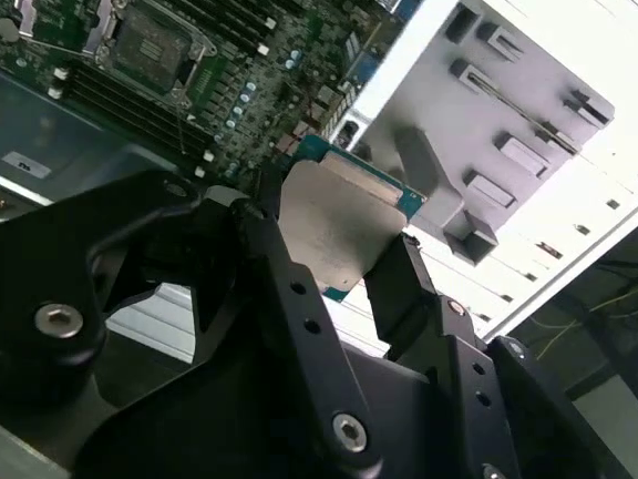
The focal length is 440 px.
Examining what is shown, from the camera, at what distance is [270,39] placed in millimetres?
367

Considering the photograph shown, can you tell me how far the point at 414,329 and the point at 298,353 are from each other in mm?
61

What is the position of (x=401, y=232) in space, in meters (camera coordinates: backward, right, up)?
(-0.148, 0.028, 0.002)

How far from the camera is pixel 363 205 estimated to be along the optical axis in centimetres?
14.0

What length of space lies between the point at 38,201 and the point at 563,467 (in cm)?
33.5

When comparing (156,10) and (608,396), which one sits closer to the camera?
(156,10)

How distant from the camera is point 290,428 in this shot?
63 millimetres

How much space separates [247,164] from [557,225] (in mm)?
355

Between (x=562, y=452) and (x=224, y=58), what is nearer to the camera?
(x=562, y=452)

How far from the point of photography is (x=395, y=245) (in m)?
0.148

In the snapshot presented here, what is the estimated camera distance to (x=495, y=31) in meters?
0.370

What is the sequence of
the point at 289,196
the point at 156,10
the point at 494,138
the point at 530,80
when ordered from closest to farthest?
the point at 289,196
the point at 156,10
the point at 530,80
the point at 494,138

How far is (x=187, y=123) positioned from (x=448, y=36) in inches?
9.96

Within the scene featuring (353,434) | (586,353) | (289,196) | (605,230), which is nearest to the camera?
(353,434)

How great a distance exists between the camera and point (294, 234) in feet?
0.477

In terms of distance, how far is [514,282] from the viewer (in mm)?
550

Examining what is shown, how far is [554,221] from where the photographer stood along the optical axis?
0.502 metres

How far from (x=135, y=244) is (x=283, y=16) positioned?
1.103 ft

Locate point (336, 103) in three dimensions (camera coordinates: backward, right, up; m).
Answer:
(-0.386, 0.015, 0.119)

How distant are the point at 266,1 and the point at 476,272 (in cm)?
38.1

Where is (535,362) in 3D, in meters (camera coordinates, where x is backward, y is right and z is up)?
(-0.111, 0.054, -0.031)

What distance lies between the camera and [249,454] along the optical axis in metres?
0.061

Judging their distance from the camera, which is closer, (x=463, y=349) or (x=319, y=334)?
(x=319, y=334)
